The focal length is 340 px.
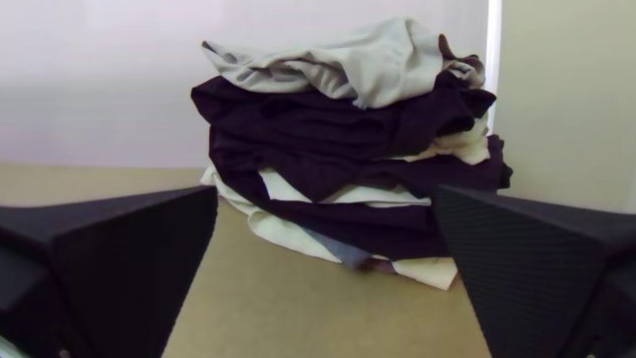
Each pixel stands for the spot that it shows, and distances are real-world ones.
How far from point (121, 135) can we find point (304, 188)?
474 millimetres

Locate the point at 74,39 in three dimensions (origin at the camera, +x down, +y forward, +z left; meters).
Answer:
(-0.245, 0.513, 0.493)

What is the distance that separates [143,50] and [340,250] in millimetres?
516

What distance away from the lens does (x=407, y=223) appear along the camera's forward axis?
0.266m

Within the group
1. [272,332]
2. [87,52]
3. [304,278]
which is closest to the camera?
[272,332]

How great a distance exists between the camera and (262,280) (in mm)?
305

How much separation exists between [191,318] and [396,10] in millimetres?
620

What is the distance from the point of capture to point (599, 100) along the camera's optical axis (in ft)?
1.267

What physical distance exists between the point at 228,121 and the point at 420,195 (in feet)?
0.718

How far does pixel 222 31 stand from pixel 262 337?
1.712 feet

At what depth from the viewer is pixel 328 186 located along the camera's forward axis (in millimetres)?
310

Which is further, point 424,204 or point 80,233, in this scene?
point 424,204

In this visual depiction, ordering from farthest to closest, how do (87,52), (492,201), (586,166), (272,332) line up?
1. (87,52)
2. (586,166)
3. (272,332)
4. (492,201)

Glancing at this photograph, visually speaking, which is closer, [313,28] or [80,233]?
[80,233]

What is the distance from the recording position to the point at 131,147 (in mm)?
609

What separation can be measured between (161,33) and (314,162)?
442 mm

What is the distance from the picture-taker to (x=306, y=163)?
12.65 inches

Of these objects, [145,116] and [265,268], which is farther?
[145,116]

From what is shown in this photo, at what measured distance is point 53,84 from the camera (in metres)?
0.534

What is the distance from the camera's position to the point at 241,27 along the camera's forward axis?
22.39 inches

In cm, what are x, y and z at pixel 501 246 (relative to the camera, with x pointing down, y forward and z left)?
(1.8, 7.0, -4.2)

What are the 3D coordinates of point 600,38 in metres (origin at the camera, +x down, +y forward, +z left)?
(-0.187, 0.356, -0.434)

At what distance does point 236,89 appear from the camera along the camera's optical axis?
36.9cm
